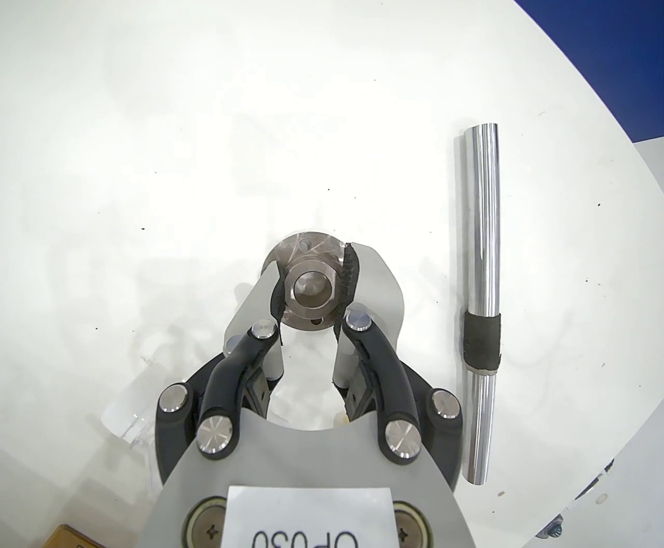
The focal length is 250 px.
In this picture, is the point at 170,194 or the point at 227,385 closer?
the point at 227,385

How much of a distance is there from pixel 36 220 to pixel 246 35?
15.1 cm

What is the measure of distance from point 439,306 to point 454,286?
1.5 centimetres

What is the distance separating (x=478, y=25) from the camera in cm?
12.2

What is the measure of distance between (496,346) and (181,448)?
16.0 cm

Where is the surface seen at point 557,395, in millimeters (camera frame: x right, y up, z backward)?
(176, -93, -161)

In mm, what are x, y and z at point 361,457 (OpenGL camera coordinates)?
(12, -50, -63)

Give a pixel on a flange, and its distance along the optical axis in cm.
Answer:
(310, 289), 11.0 cm

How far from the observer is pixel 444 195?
136mm

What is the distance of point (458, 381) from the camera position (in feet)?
0.512

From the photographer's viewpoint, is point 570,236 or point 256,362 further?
point 570,236

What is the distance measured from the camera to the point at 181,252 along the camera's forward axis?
13.6cm

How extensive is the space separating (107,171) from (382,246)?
15.2 centimetres

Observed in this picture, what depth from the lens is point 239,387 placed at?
69 millimetres

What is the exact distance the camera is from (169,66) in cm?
12.2

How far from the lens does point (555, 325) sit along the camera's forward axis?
152 mm

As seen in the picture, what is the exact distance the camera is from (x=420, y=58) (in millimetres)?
124

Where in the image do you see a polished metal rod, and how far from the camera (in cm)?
(482, 207), 13.2 cm
